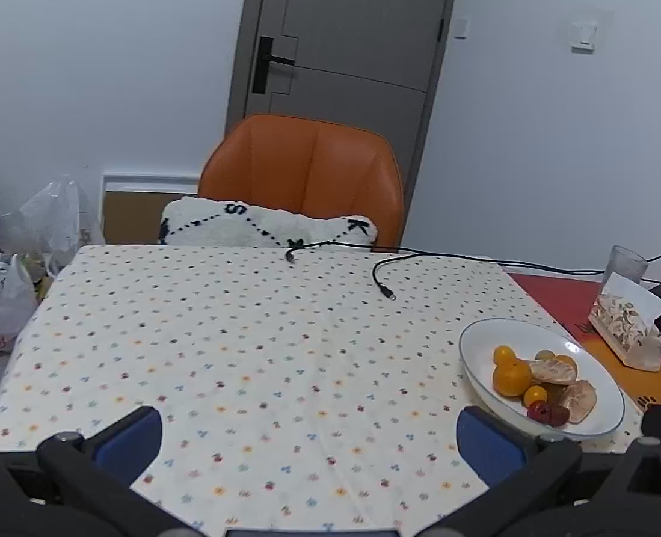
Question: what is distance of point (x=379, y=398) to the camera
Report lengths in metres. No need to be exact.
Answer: Close to 0.41 m.

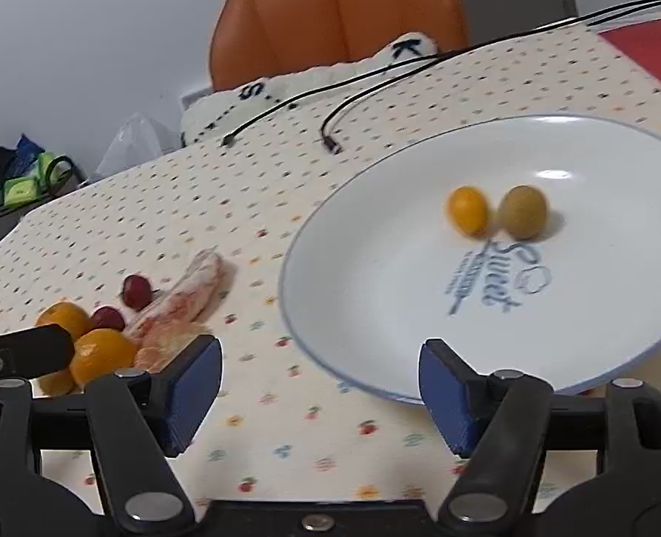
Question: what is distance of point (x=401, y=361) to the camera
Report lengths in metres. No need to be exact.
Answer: Close to 0.24 m.

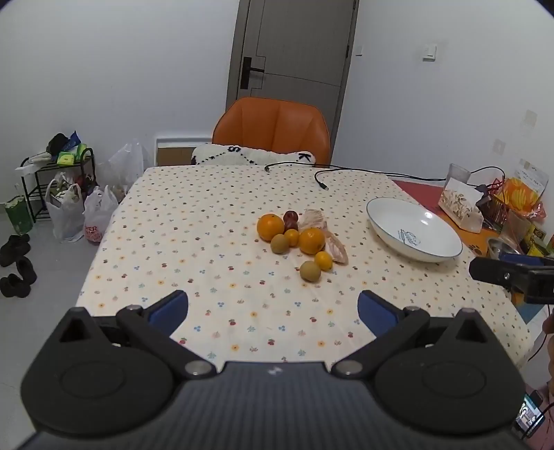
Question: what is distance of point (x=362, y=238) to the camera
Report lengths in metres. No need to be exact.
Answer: Close to 0.44 m.

